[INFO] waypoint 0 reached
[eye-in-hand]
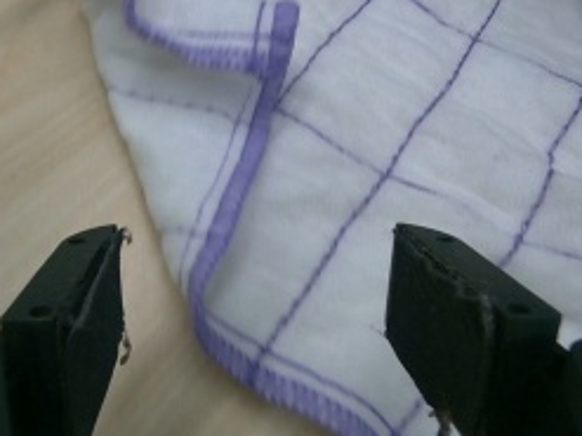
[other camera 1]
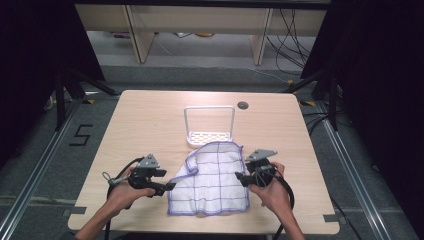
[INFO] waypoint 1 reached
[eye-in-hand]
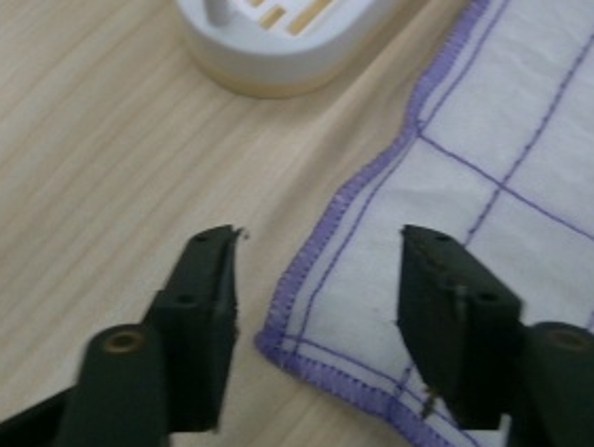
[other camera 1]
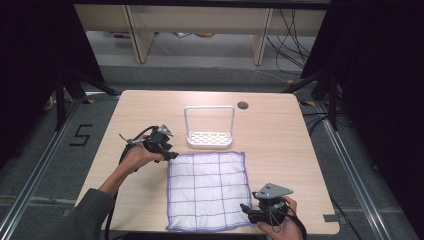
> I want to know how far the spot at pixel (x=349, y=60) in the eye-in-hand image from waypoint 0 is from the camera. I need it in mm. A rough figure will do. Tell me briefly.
Depth: 197 mm.
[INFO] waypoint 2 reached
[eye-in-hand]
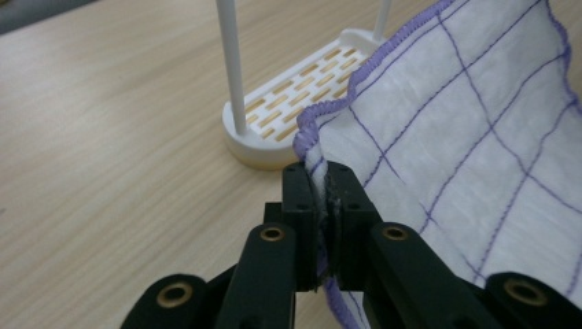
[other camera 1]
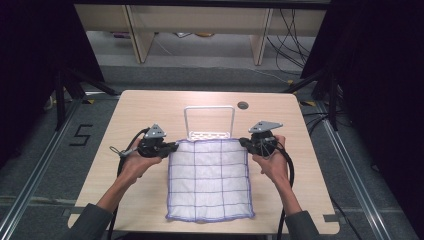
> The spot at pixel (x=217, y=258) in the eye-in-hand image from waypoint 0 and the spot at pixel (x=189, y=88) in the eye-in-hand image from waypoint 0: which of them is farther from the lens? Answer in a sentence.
That's the spot at pixel (x=189, y=88) in the eye-in-hand image from waypoint 0.
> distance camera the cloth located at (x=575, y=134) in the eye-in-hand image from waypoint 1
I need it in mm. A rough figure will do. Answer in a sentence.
I'd estimate 158 mm.
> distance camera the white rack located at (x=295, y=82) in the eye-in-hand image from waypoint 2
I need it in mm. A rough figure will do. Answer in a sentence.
It's about 244 mm away.
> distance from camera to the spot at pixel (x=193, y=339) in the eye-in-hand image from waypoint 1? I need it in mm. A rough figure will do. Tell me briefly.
71 mm, roughly.
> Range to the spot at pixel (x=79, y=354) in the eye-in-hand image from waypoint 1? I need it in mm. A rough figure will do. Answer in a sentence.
I'd say 134 mm.
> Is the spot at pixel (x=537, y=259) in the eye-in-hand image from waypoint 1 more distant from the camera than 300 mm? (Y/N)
N
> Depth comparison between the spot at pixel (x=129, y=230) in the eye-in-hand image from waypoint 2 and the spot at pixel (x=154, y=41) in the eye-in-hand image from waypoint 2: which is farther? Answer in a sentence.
My answer is the spot at pixel (x=154, y=41) in the eye-in-hand image from waypoint 2.
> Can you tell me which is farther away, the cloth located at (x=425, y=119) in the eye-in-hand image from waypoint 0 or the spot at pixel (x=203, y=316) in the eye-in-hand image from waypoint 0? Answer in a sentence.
The farther one is the cloth located at (x=425, y=119) in the eye-in-hand image from waypoint 0.
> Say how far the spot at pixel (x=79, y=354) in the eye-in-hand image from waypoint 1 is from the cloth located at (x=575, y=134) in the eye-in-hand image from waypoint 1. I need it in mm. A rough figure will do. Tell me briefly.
Best guess: 176 mm.
